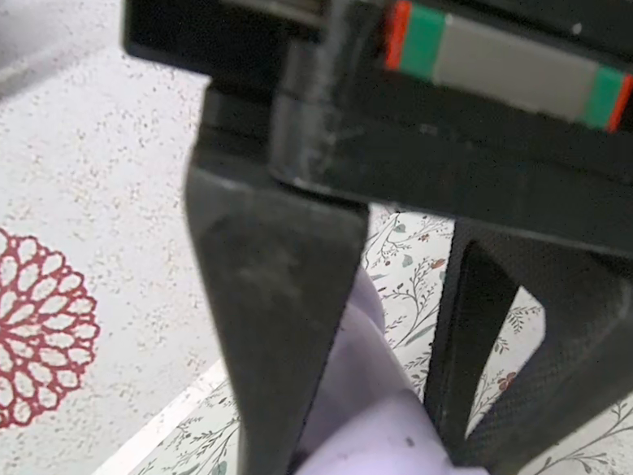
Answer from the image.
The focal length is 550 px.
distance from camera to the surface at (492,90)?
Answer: 6.0 centimetres
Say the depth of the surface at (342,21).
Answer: 5.7 centimetres
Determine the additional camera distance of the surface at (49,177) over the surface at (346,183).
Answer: 48.1 centimetres
